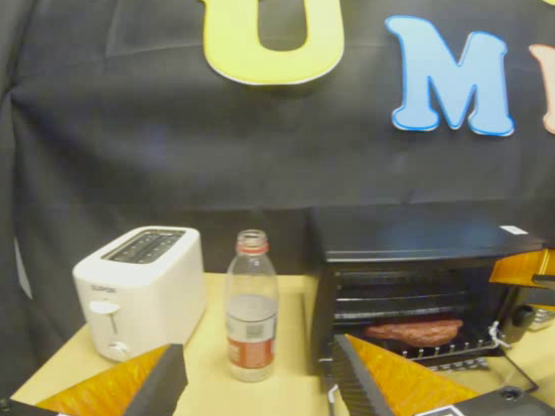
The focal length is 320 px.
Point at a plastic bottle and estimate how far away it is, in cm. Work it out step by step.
Pixel: (253, 278)
Endpoints: (225, 305), (277, 305)
Size in the image = 277 - 225 = 52 px
Physical size ~ 6.0 cm
Distance = focal length * physical size / size in the image = 320 * 6.0 / 52 = 36.9 cm
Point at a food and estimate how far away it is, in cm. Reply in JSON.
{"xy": [428, 333], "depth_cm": 33.4}
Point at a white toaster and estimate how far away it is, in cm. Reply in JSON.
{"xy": [141, 283], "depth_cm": 35.5}
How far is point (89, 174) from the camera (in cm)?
70.5
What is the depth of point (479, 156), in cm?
63.9
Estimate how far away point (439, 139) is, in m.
0.642
